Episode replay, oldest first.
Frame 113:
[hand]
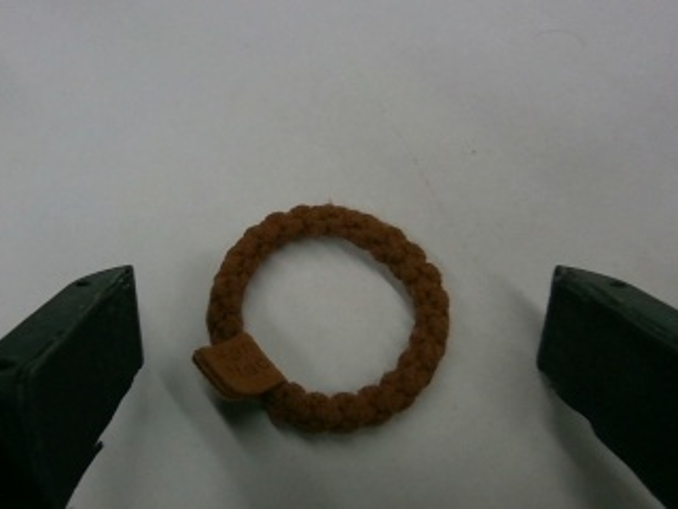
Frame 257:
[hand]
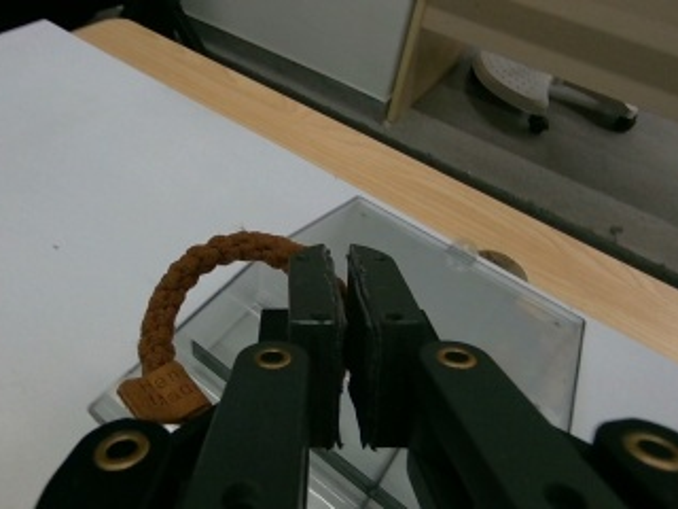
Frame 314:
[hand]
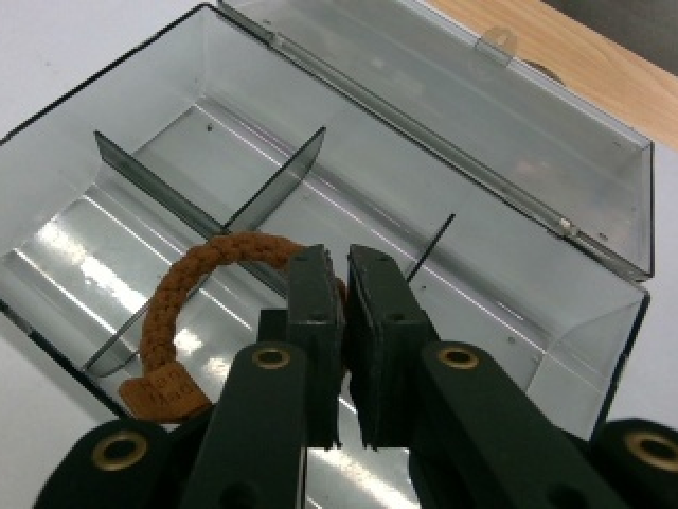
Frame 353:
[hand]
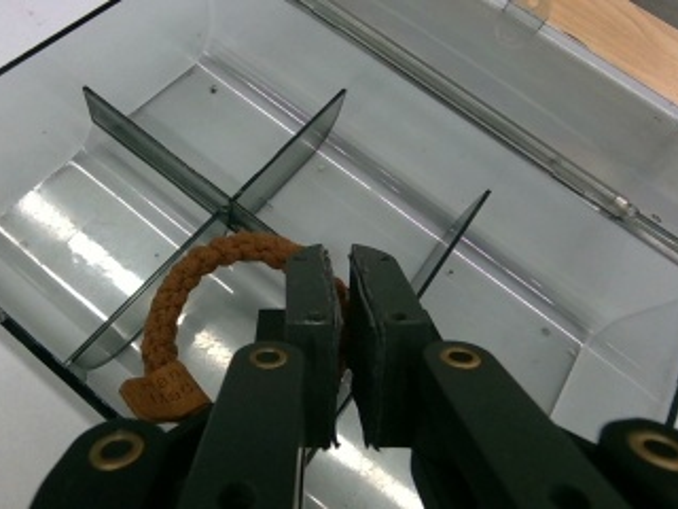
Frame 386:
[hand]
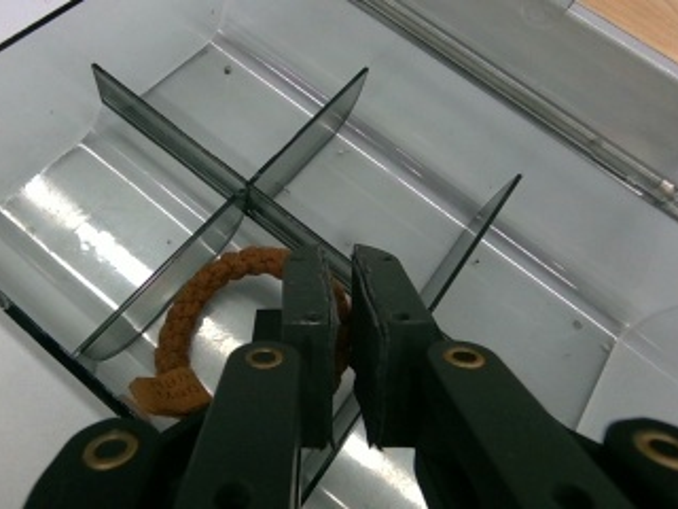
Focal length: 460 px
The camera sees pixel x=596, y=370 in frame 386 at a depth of 0.153 m.
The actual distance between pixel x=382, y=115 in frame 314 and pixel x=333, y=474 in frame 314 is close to 0.121 m.
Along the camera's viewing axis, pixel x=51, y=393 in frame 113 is 0.058 m out.
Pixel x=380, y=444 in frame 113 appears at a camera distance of 0.095 m.
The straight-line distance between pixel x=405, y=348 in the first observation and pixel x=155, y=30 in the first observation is 0.134 m.
